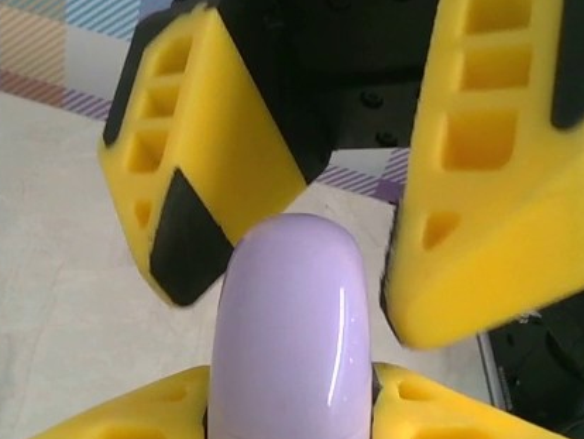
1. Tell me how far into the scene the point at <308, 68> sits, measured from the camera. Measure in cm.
approx. 15.5 cm
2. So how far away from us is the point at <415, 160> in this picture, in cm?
approx. 8.4 cm
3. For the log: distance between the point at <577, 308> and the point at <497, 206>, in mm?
approx. 397 mm
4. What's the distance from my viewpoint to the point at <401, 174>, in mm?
approx. 745 mm
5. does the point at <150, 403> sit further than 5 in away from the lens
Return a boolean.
false
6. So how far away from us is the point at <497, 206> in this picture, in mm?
approx. 76 mm
